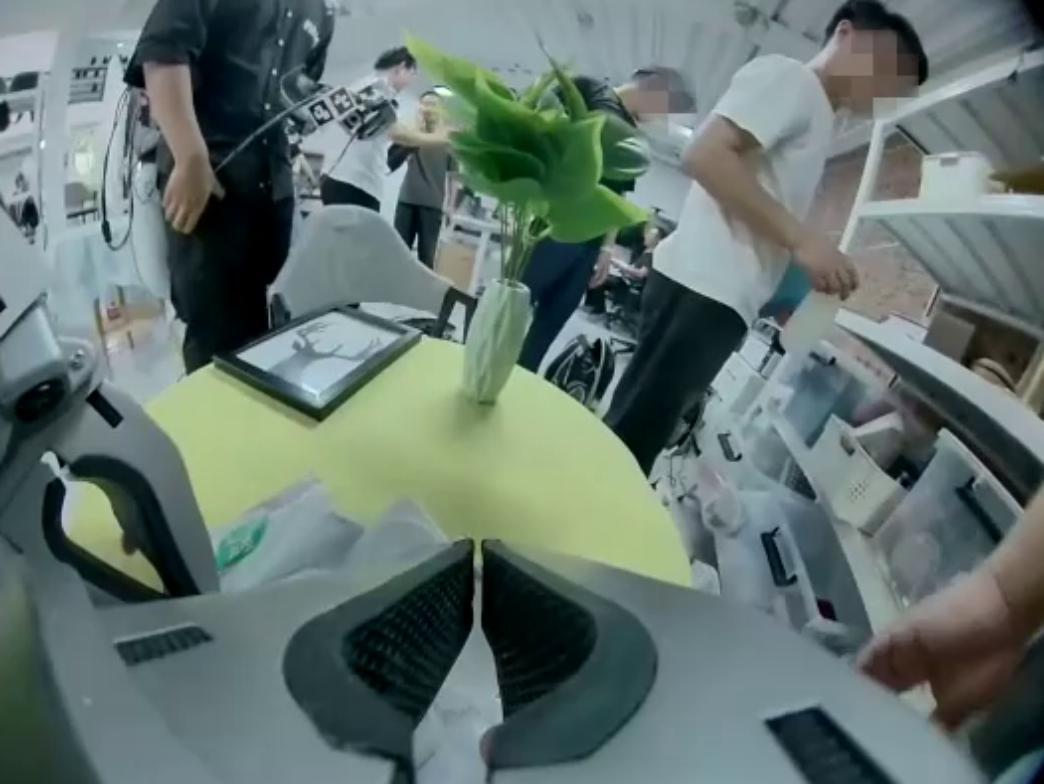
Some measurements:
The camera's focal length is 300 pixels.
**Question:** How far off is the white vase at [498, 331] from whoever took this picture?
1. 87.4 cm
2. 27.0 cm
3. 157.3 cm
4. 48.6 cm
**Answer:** 2

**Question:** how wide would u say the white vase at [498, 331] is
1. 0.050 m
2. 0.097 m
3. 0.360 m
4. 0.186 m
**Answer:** 1

